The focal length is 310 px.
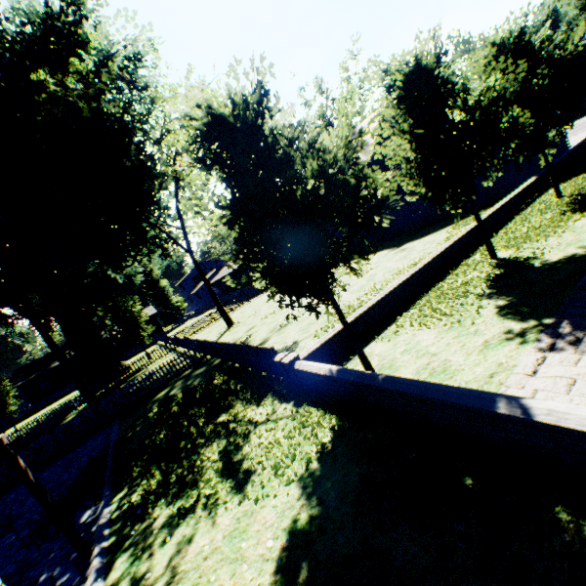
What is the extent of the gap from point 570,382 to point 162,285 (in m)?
66.9

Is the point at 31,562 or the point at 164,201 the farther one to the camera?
the point at 164,201

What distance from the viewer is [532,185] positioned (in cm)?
1693

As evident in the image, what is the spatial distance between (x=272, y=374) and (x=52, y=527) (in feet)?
24.9

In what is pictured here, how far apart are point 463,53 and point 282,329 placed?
90.9 metres

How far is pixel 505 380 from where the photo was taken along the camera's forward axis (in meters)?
5.46

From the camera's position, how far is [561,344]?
5.58 m

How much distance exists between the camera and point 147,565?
5.65m

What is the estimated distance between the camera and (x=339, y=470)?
5.46 meters

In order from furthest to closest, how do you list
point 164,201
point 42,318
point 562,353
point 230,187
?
1. point 42,318
2. point 164,201
3. point 230,187
4. point 562,353

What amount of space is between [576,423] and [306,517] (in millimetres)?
3915

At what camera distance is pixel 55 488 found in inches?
464

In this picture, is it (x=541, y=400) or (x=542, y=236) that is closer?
(x=541, y=400)

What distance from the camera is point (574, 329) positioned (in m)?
5.76

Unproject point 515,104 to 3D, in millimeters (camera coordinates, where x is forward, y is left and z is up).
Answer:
(13764, -9800, 8318)

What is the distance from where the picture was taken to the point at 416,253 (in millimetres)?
18167

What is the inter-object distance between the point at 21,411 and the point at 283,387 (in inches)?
2407

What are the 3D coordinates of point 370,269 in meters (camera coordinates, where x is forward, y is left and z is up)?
(20.46, -5.12, 1.56)

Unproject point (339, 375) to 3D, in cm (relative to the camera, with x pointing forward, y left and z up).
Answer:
(700, -105, -187)

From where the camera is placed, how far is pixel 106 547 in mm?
6764

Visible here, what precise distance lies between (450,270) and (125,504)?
1318 cm

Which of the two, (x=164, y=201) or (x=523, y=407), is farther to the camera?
(x=164, y=201)

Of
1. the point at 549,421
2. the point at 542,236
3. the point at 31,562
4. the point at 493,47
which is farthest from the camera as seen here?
the point at 493,47
